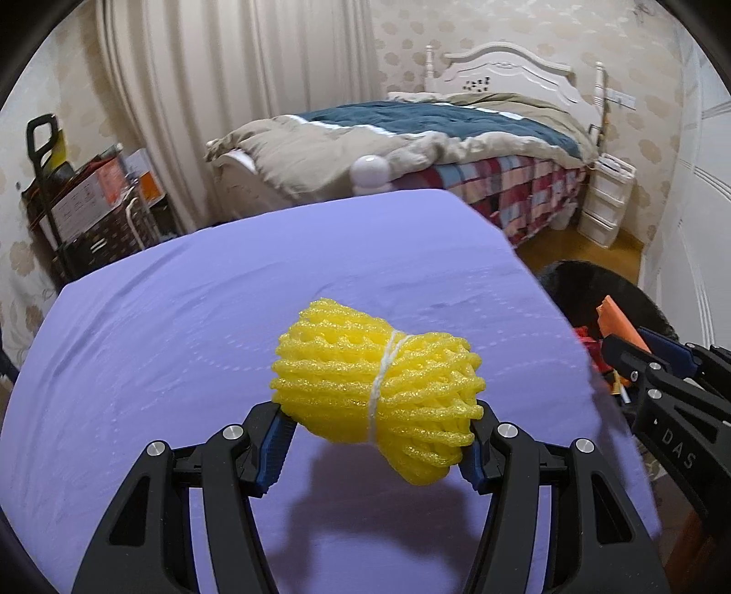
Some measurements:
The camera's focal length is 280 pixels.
range to the spot at (436, 187): 51.9 cm.
the spot at (184, 179) camera depth: 142.1 cm.
the spot at (240, 123) depth from viewpoint: 145.8 cm.
camera-to-spot at (161, 340) distance: 20.7 cm.
foreground pick, the spot at (470, 521) vs the spot at (407, 307): The spot at (470, 521).
direct distance the spot at (240, 123)–the spot at (470, 521): 212.5 cm.
the spot at (217, 273) distance from viewpoint: 27.4 cm.
